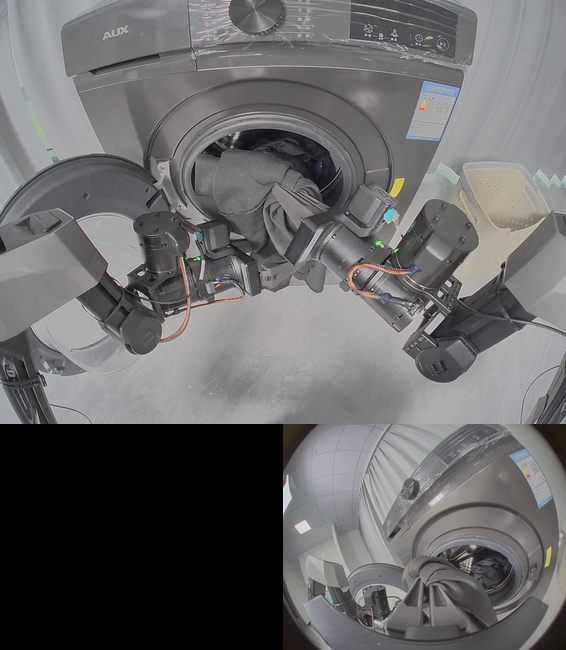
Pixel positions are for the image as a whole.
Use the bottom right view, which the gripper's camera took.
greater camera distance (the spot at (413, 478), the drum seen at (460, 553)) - the drum seen at (460, 553)
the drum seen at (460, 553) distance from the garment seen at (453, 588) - 488 mm
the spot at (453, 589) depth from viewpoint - 61 mm
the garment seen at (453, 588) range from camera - 61 mm
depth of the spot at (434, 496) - 164 mm
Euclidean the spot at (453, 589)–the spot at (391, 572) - 285 mm
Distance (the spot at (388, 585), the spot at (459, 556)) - 468 mm
